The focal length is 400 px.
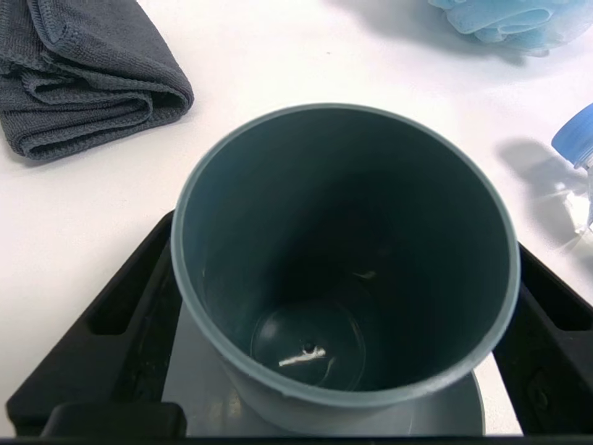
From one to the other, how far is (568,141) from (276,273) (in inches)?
6.88

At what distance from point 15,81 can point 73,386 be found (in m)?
0.210

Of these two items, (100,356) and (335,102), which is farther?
(335,102)

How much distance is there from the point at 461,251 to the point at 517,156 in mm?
180

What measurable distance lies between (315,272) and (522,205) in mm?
140

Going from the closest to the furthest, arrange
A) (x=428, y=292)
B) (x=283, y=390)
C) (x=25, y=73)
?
(x=283, y=390), (x=428, y=292), (x=25, y=73)

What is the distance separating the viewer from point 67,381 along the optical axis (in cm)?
6.4

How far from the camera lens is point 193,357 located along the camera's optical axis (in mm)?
165

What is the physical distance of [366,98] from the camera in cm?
26.3

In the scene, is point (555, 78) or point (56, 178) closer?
point (56, 178)

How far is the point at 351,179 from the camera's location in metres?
0.117

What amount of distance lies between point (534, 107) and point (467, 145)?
0.211ft

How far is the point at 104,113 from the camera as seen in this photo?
0.217 metres

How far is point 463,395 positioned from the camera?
0.150m

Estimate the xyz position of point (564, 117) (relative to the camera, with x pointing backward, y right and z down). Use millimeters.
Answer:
(-264, 176, -69)

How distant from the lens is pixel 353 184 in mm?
118

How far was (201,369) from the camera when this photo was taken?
0.533ft

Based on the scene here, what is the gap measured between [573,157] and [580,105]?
85 mm

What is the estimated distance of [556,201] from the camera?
0.226 meters

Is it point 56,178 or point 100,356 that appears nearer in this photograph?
point 100,356

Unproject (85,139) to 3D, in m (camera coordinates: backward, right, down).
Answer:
(-0.220, -0.119, -0.047)

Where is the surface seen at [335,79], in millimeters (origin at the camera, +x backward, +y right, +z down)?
(-272, 27, -97)

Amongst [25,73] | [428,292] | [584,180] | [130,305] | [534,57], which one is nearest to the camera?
[130,305]
